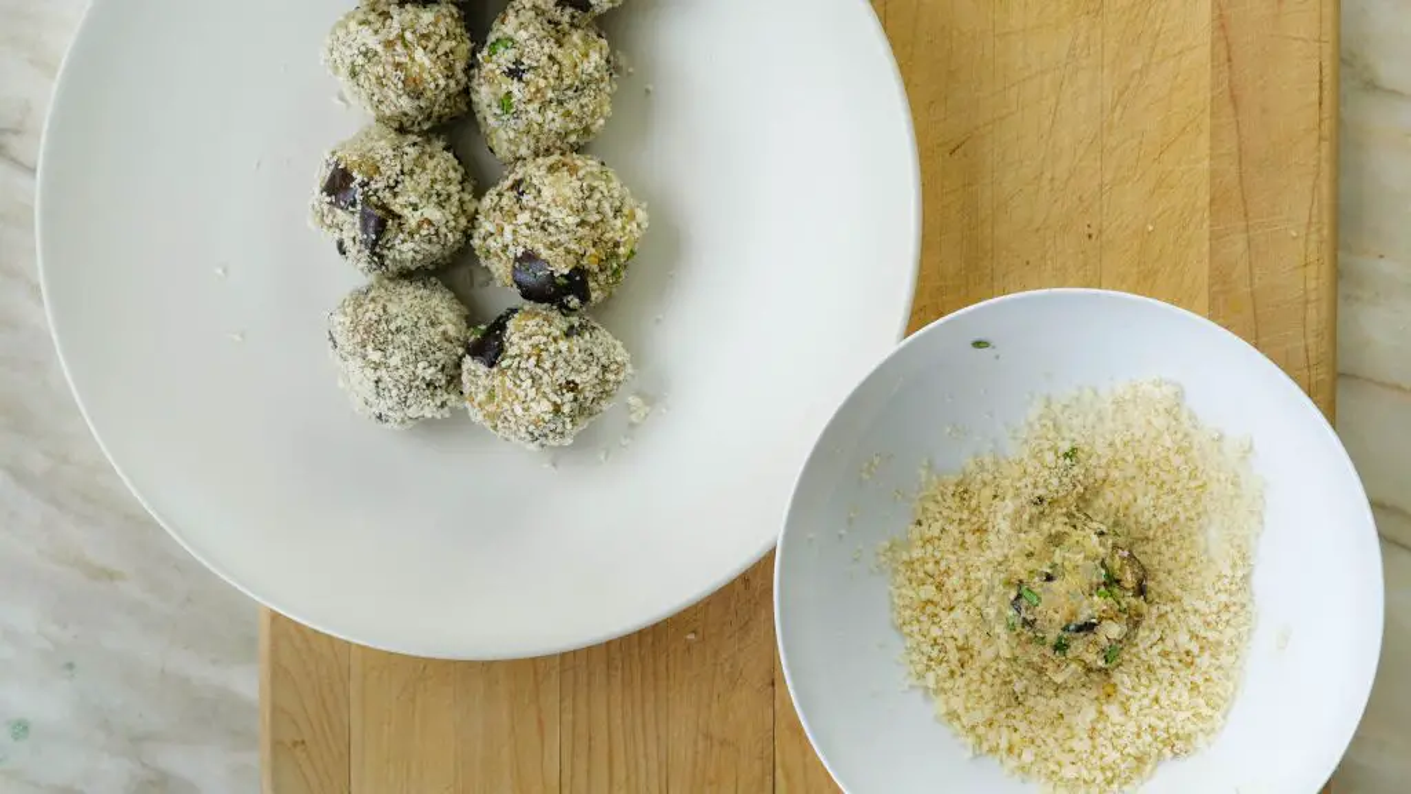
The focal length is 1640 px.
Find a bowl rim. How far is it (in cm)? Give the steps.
Pixel: (1151, 303)
Edges: (795, 491), (1366, 495)
Apparent span = sqrt((1366 - 795)^2 + (495 - 491)^2) = 571 px
True span ≈ 16.8 cm
Depth = focal length * true span / apparent span = 1640 * 16.8 / 571 = 48.3 cm
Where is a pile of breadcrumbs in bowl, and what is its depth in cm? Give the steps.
Pixel: (1180, 587)
Edges: (999, 760), (1180, 390)
Apparent span = sqrt((1180 - 999)^2 + (760 - 390)^2) = 412 px
True span ≈ 12.9 cm
Depth = focal length * true span / apparent span = 1640 * 12.9 / 412 = 51.3 cm
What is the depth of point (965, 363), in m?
0.512
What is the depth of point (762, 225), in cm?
53.7
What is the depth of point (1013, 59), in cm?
54.1
